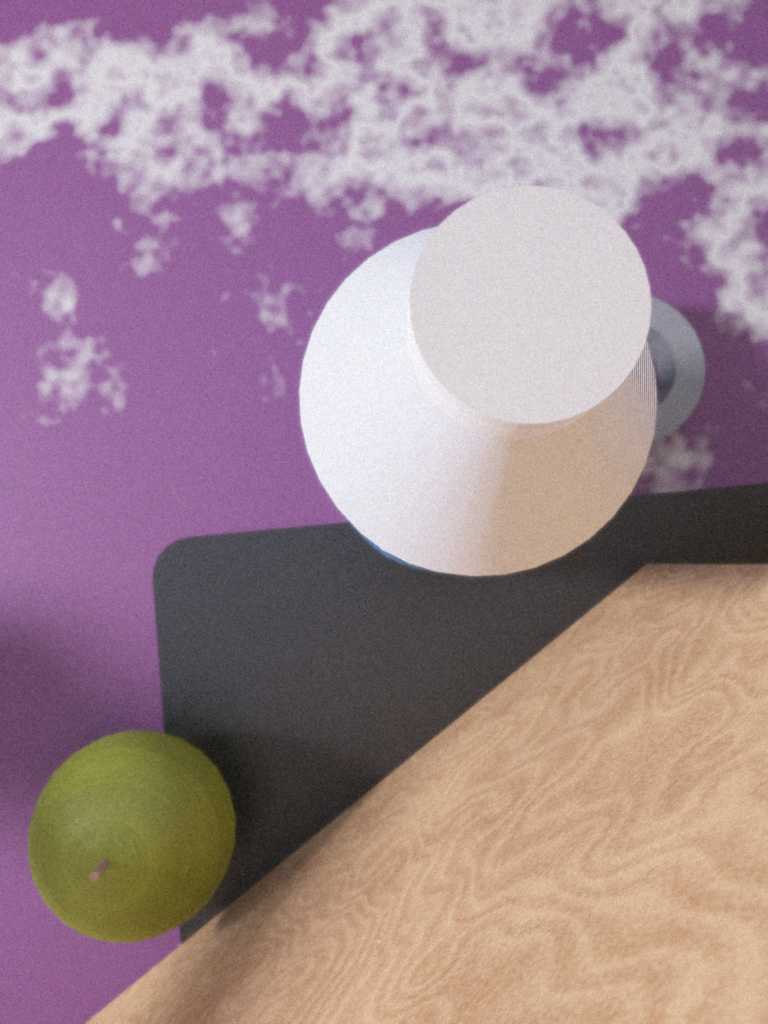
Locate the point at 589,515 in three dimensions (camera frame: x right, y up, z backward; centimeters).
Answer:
(3.8, -0.1, -16.2)

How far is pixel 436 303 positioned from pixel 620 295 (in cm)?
2.3

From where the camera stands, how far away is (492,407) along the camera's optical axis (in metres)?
0.11

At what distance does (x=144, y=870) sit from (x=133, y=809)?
1.7 cm

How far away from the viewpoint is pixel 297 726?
1.006 feet

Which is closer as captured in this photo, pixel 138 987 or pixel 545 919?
pixel 545 919

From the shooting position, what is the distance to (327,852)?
0.27 m

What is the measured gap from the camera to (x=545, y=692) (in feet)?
0.83

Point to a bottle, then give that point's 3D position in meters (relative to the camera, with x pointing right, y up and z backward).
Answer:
[498,363], at (0.014, 0.018, -0.109)

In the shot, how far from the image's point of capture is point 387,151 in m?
0.32

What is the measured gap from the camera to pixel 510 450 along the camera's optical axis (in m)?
0.13

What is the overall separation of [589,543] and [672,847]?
0.19m

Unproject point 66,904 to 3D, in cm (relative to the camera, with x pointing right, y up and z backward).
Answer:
(-9.0, -11.2, -25.2)

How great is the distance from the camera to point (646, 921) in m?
0.12

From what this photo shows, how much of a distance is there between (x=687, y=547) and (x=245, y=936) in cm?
19.1

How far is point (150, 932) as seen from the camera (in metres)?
0.26

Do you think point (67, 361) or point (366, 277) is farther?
point (67, 361)

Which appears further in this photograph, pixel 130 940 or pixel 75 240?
pixel 75 240
